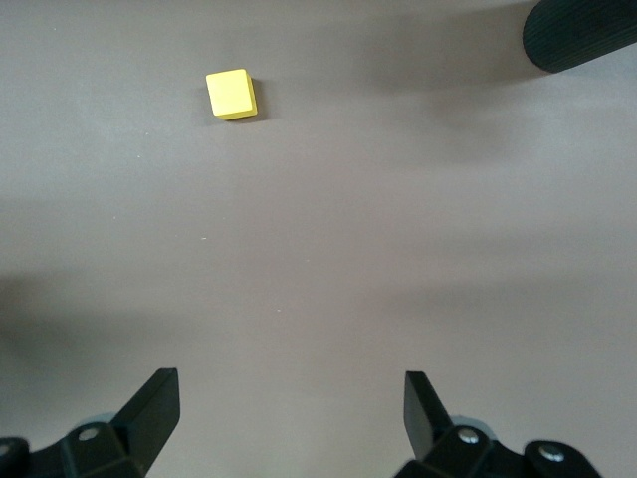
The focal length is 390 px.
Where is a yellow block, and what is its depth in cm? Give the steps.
Pixel: (231, 90)
Edge pixels: (227, 71), (235, 118)
Size in pixels = √((235 - 227)² + (118 - 71)²) = 48 px
Physical size ≈ 5.5 cm
Depth = focal length × physical size / size in pixels = 390 × 5.5 / 48 = 44.7 cm
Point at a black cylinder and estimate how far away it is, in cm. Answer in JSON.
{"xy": [567, 34], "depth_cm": 40.1}
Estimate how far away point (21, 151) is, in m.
0.531
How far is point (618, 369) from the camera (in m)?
0.588
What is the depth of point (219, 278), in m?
0.565
